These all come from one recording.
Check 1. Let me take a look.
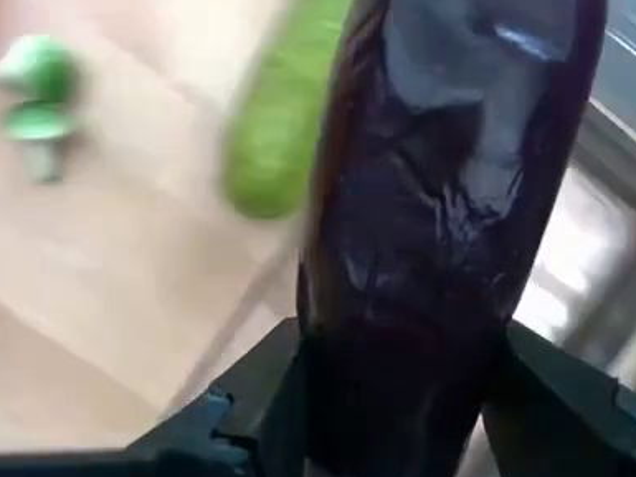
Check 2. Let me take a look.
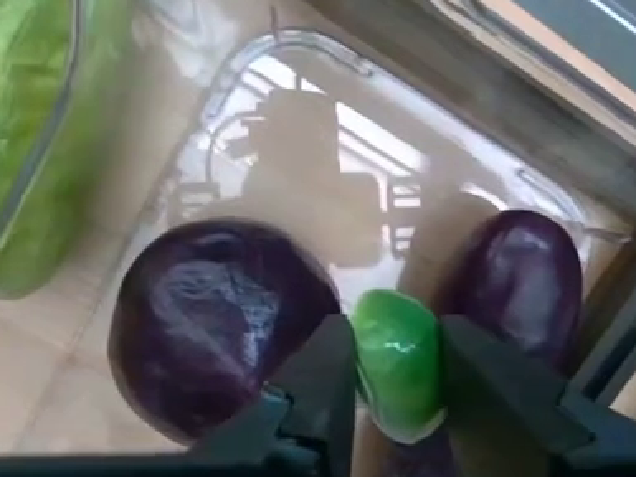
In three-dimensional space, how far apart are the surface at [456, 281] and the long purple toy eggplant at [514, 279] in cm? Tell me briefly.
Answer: About 1.8 cm apart.
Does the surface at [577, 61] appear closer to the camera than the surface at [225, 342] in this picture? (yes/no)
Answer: No
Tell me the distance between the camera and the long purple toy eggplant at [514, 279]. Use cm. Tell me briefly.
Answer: That's 16.2 cm.
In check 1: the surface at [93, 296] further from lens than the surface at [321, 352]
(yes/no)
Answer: Yes
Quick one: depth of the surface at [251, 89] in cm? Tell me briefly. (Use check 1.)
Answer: I'd say 24.1 cm.
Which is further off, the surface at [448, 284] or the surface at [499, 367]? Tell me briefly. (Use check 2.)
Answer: It's the surface at [448, 284].
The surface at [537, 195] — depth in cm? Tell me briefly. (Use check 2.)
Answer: Roughly 19.3 cm from the viewpoint.
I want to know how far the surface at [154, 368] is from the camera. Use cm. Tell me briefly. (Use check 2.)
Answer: Its depth is about 14.4 cm.
